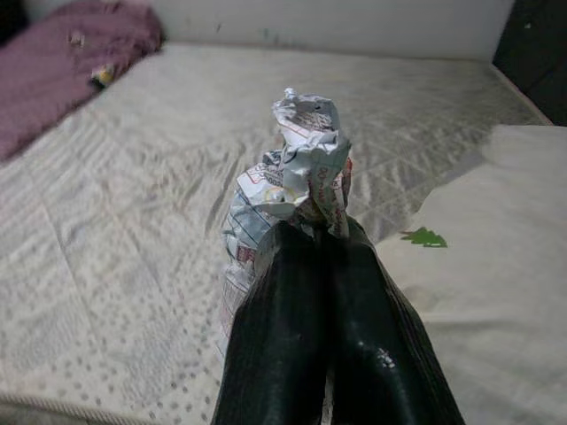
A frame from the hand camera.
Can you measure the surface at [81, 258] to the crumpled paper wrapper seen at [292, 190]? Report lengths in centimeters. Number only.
57.2
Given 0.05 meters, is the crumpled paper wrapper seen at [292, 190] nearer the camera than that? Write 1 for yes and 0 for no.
0
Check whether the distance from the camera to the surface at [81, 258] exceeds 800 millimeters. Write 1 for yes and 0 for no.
0
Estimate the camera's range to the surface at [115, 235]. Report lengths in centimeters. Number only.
58.8
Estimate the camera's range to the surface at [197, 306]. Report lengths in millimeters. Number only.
486
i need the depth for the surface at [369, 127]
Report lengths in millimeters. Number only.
879
